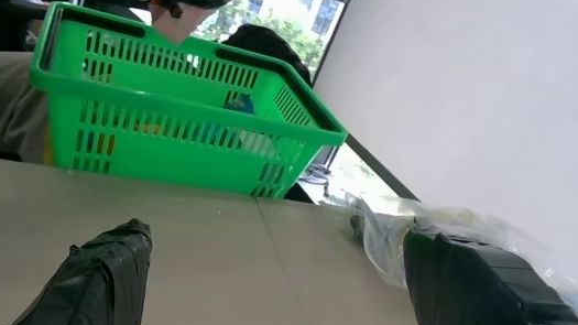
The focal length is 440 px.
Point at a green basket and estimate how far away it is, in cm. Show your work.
Position in the image: (153, 120)
Edges: (31, 77), (319, 149)
Apparent span = √((319 - 31)² + (149 - 77)²) = 297 px
Real span ≈ 35.8 cm
Distance = focal length · real span / apparent span = 440 · 35.8 / 297 = 53.0 cm
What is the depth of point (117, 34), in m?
0.71
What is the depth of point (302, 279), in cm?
49.0
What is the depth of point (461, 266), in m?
0.08
